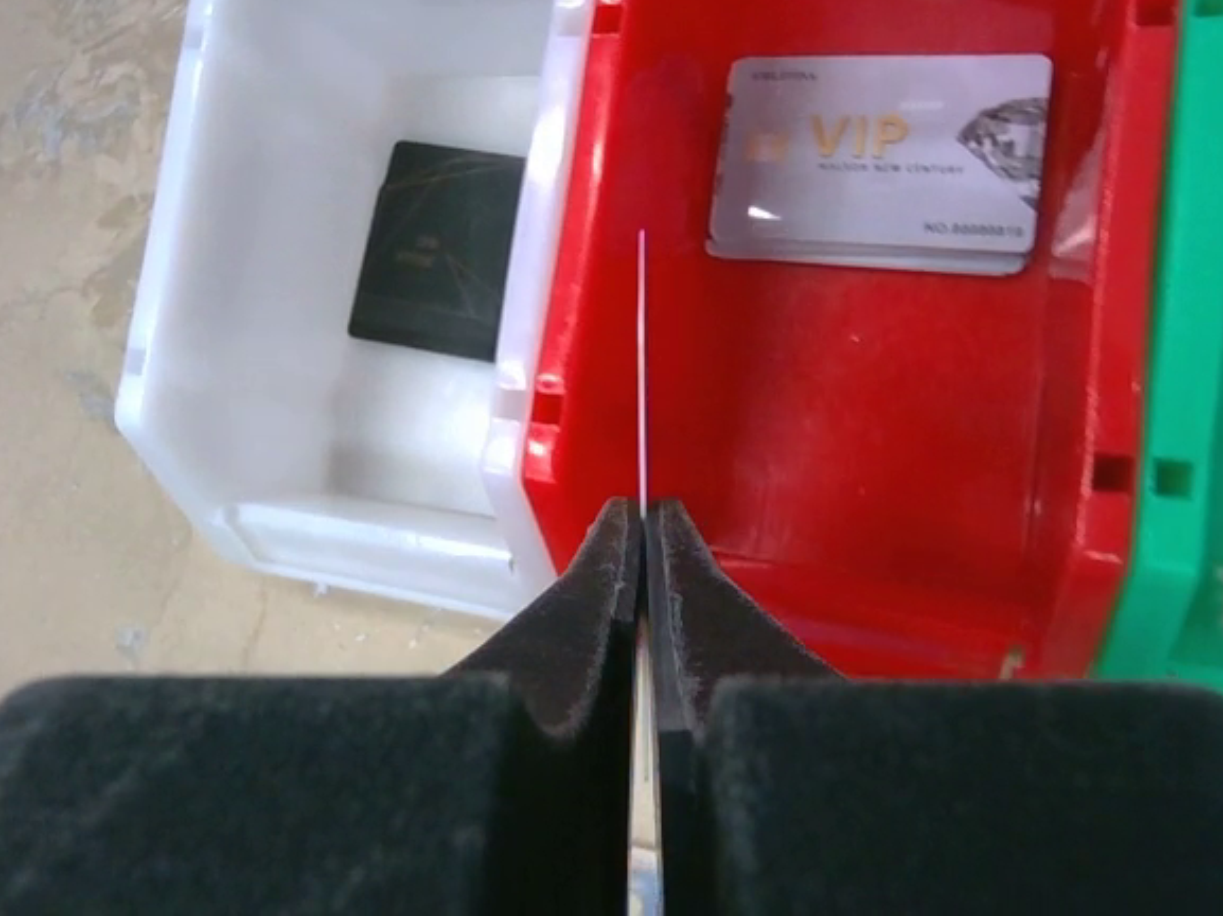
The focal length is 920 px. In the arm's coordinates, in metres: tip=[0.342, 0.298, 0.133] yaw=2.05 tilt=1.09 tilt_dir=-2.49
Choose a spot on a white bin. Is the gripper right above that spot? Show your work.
White bin: pixel (388, 24)
Where the gripper would land: (778, 542)
Gap right in the picture ≈ -0.100 m
Gap up in the picture ≈ 0.149 m
Picture right, in the arm's axes = (cos(yaw), sin(yaw)) = (cos(2.05), sin(2.05)) = (-0.461, 0.887)
Picture up, in the arm's axes = (-sin(yaw), cos(yaw)) = (-0.887, -0.461)
Move = gap right × picture right + gap up × picture up = -0.100 × (-0.461, 0.887) + 0.149 × (-0.887, -0.461) = (-0.086, -0.157) m
New position = tip + move = (0.342, 0.298) + (-0.086, -0.157) = (0.256, 0.141) m
Length of the move = √((-0.086)² + (-0.157)²) = 0.179 m
Lined up (within 0.02 m)? 0.179 ≥ 0.02, so no
